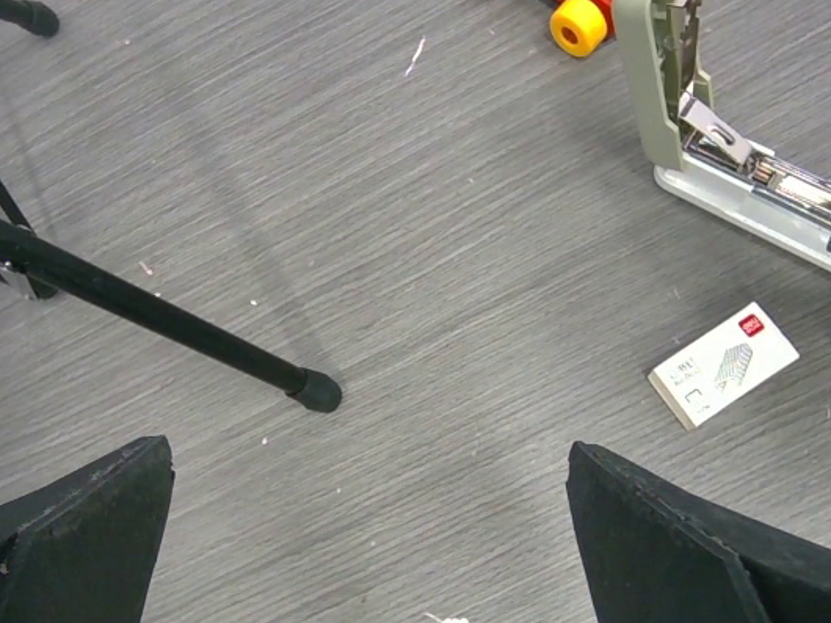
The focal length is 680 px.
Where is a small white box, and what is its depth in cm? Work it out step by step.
Pixel: (733, 358)
Edge pixels: (666, 403), (779, 328)
Span in the image = sqrt((779 - 666)^2 + (403 - 328)^2) = 136 px
Real span ≈ 5.8 cm
Depth = focal length * real span / span in the image = 680 * 5.8 / 136 = 29.0 cm
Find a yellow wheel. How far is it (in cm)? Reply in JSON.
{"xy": [580, 29], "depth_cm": 33.0}
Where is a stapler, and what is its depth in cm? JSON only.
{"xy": [816, 217], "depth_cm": 29.5}
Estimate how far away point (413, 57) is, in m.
0.367
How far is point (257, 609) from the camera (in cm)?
32.7
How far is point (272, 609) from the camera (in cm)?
32.6
